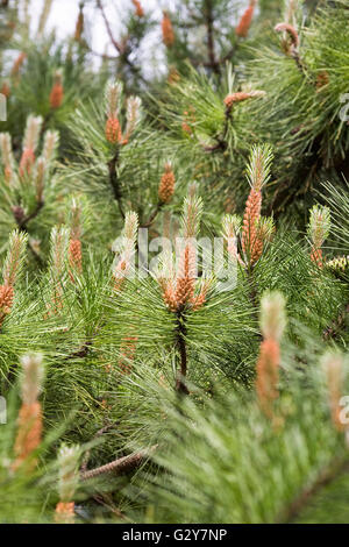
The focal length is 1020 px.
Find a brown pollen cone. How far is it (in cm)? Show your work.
Position in the image: (268, 374)
Opposite edges: (266, 414), (270, 339)
Apparent size = sqrt((270 - 266)**2 + (414 - 339)**2) = 75 px
Actual size ~ 4.6 cm
Distance from the camera = focal length * actual size / apparent size = 1020 * 4.6 / 75 = 62.6 cm
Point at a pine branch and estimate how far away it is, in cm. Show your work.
Position in the image: (182, 354)
Opposite edges: (180, 312), (184, 393)
Apparent size = sqrt((184 - 180)**2 + (393 - 312)**2) = 81 px
Actual size ~ 7.0 cm
Distance from the camera = focal length * actual size / apparent size = 1020 * 7.0 / 81 = 88.1 cm
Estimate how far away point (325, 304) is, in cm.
85.6
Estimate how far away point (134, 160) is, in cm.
119.5
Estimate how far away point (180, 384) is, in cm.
87.6
